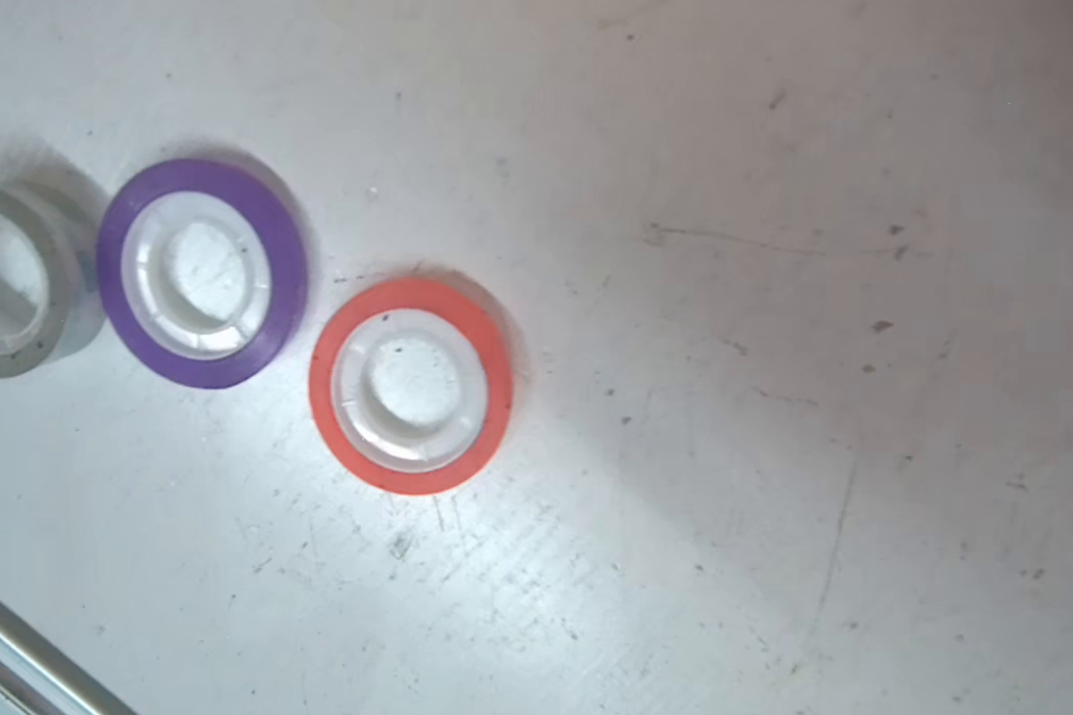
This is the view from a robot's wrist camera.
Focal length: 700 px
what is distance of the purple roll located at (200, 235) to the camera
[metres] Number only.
0.182
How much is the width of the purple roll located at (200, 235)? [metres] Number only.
0.055
